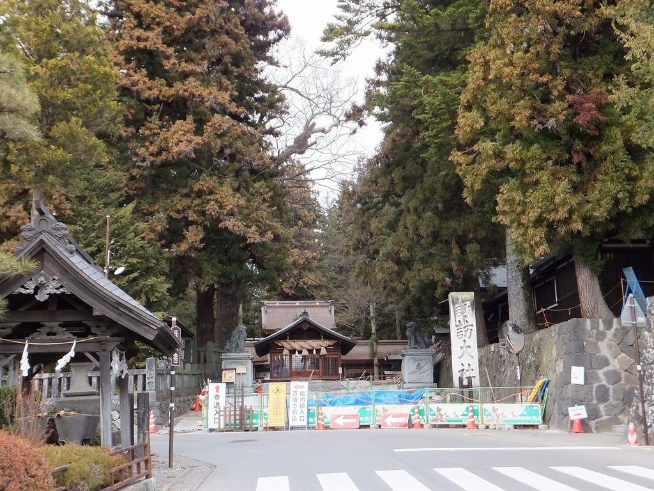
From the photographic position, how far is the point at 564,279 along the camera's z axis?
2388 centimetres

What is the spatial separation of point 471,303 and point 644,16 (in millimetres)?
10657

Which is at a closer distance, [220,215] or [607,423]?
[607,423]

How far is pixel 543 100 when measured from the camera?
1761 cm

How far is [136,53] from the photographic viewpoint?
26266mm

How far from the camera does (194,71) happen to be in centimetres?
2612

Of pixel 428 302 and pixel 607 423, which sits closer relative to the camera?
pixel 607 423

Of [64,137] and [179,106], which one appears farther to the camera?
[179,106]

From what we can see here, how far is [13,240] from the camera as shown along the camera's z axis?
60.3 feet

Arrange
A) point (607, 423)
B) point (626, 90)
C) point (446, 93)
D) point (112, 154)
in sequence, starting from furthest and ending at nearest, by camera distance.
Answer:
point (112, 154)
point (446, 93)
point (607, 423)
point (626, 90)

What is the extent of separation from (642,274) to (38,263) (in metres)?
20.0

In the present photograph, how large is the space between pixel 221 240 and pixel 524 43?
591 inches

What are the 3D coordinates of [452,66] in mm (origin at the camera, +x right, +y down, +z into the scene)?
(4886, -6950, 23516)

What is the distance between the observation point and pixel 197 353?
28984 mm

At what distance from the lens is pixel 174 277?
2605 cm

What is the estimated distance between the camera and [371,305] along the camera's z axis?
37.5m

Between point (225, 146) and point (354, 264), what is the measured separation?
1645 cm

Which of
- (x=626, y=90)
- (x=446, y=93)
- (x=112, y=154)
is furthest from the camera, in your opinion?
(x=112, y=154)

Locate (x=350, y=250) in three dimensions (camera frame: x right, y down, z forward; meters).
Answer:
(1.28, 0.30, 33.16)

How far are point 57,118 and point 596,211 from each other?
15.4 m

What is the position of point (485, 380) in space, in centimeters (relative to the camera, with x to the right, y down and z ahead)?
(634, 542, 2422)

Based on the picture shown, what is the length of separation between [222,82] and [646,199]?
1848cm

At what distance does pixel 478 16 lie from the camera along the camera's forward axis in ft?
65.0
